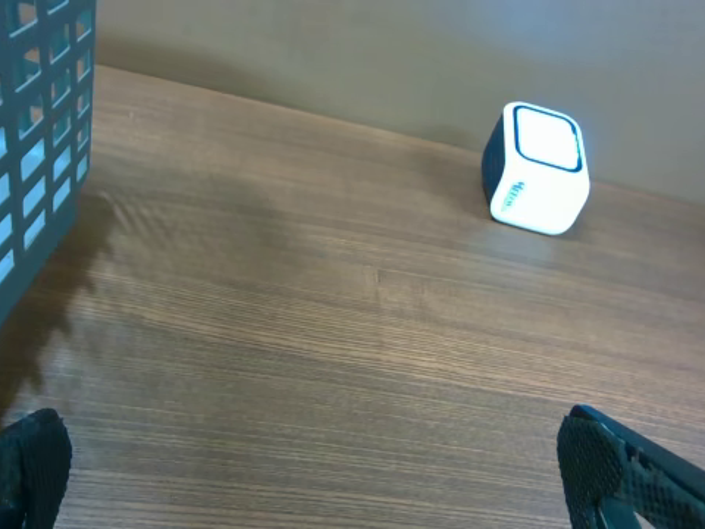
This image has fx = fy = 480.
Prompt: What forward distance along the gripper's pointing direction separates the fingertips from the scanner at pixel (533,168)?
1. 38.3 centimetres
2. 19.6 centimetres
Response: 1. 38.3 centimetres

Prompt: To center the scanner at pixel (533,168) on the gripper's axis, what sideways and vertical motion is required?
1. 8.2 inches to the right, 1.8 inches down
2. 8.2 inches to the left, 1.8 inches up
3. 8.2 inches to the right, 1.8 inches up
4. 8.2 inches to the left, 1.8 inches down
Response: 1. 8.2 inches to the right, 1.8 inches down

